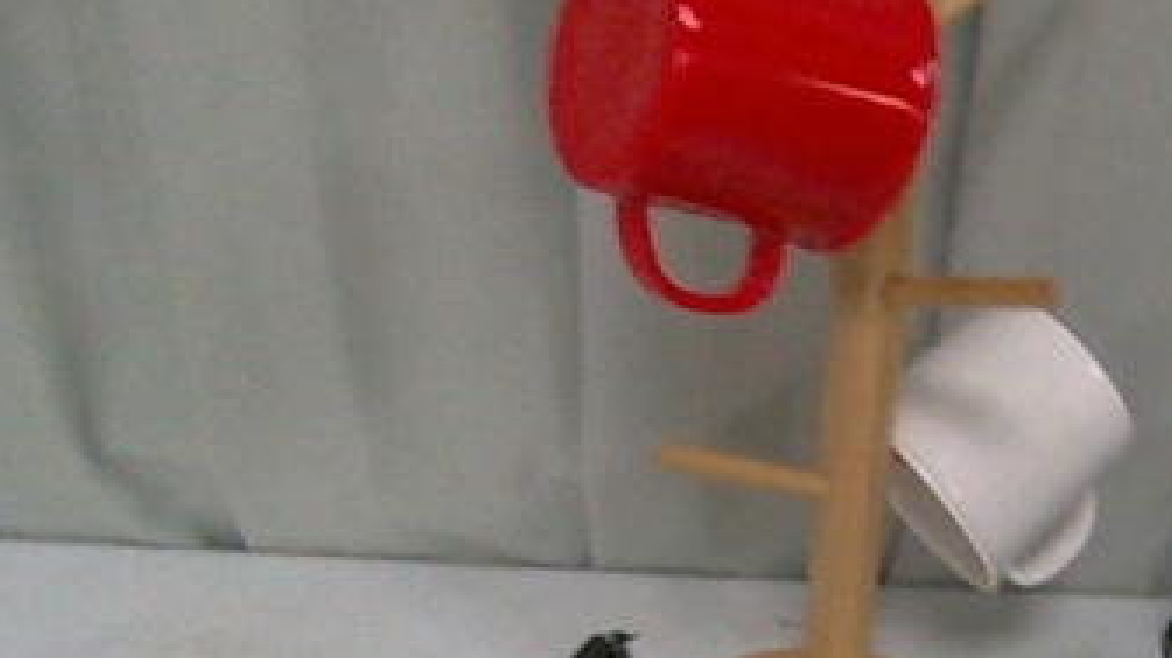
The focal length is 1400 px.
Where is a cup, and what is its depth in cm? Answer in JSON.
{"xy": [1009, 418], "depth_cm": 42.7}
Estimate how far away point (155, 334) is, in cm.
51.3
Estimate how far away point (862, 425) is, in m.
0.40
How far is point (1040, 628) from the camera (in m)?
0.58
